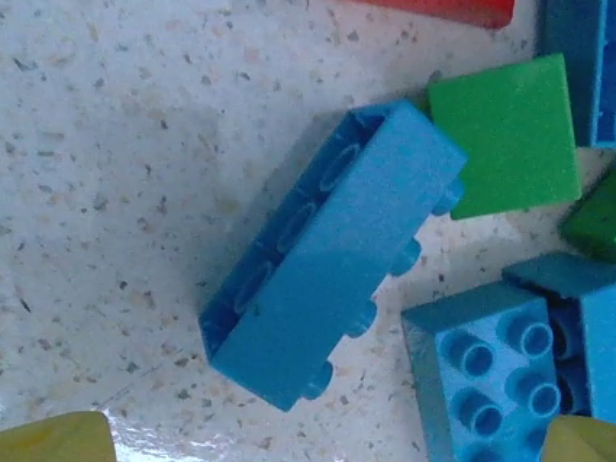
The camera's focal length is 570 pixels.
the legos at pixel x=515, y=136 distance from the spot at pixel x=608, y=77 - 3.5 cm
depth at the legos at pixel x=515, y=136 - 12.1 cm
Euclidean the spot at pixel x=480, y=342–the spot at pixel x=199, y=23 - 9.7 cm
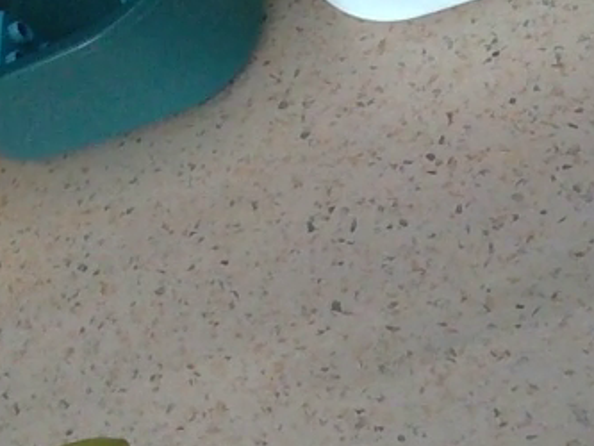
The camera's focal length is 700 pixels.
the spot at pixel x=111, y=143 distance from the spot at pixel x=179, y=6 - 8.8 cm
depth at the spot at pixel x=113, y=239 - 28.5 cm
Euclidean the spot at pixel x=91, y=279–the spot at pixel x=268, y=41 - 11.5 cm
